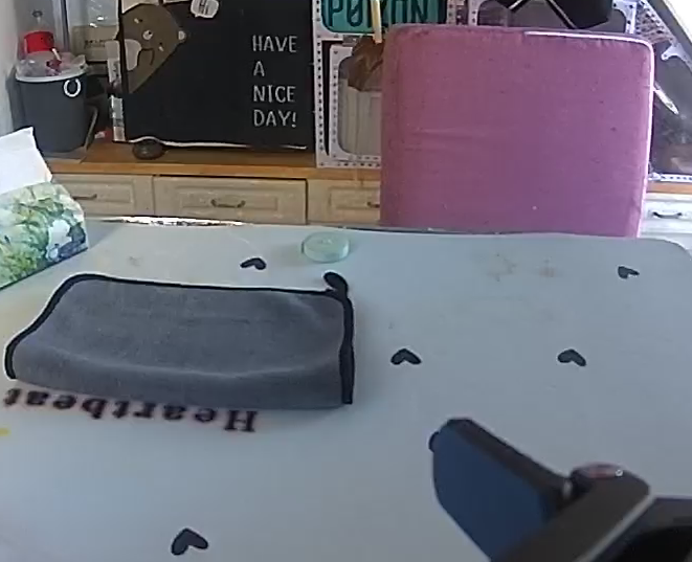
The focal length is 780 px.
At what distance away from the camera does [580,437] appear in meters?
0.613

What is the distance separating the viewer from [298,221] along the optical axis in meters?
2.414

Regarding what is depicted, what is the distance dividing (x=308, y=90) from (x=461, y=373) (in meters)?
1.732

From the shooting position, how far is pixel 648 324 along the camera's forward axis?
0.753m

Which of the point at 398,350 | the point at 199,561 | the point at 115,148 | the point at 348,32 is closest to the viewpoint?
the point at 199,561

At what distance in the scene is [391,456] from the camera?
0.590 metres

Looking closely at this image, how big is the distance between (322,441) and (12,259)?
391 mm

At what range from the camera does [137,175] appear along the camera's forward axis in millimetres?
2351

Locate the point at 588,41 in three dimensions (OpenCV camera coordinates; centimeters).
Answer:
(66.0, -60.9, 192.2)

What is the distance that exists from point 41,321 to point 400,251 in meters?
0.399

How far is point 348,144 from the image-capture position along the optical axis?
2308 millimetres

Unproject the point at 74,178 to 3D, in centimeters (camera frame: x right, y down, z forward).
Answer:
(-86.1, -32.7, 236.9)

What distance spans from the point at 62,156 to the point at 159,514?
212.0 cm

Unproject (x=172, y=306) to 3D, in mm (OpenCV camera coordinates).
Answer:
(-168, 25, 746)

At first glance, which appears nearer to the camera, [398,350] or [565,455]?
[565,455]

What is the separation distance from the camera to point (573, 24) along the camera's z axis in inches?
79.61

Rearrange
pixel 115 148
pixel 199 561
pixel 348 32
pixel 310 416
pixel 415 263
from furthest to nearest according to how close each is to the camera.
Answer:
pixel 115 148
pixel 348 32
pixel 415 263
pixel 310 416
pixel 199 561

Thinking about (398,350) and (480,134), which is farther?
(480,134)

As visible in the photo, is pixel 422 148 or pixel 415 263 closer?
pixel 415 263

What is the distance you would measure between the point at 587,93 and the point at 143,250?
4.910ft

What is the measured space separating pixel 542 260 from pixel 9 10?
6.853ft

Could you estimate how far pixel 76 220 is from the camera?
819 millimetres

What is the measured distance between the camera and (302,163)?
2.363 metres
